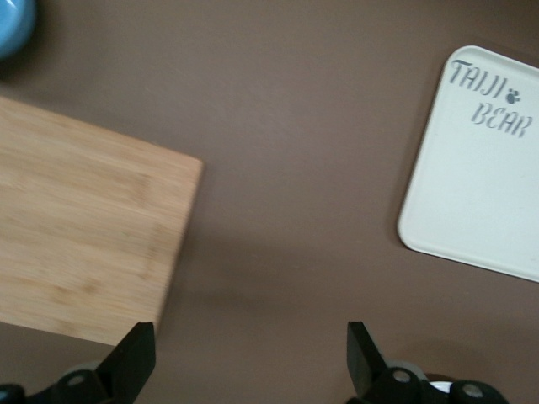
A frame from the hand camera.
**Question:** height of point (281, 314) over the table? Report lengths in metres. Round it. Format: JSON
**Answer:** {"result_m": 0.00}

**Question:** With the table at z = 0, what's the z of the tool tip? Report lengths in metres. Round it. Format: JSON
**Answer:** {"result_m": 0.24}

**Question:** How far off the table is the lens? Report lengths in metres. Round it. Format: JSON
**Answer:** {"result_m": 0.40}

